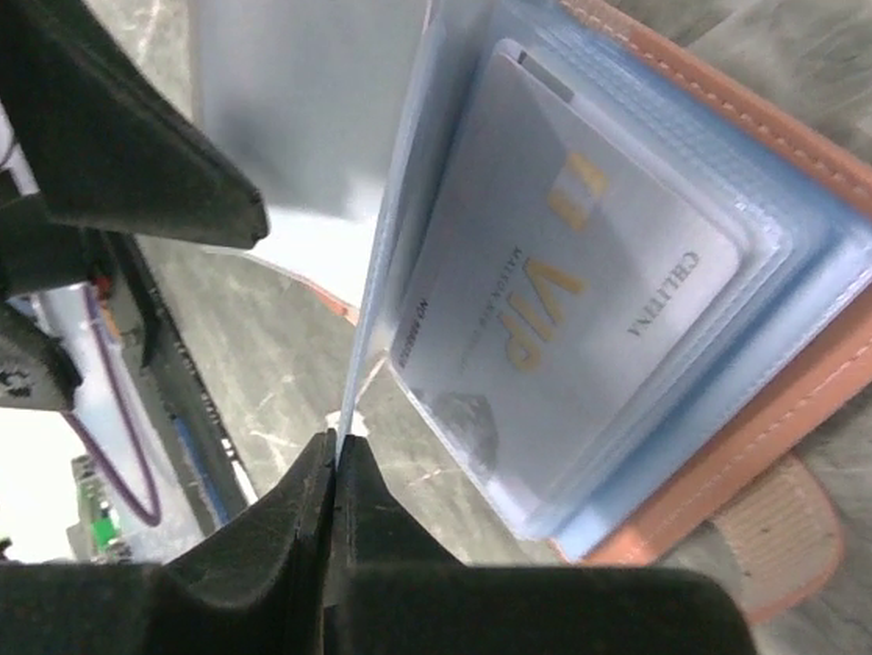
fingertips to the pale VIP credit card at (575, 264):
6.4 cm
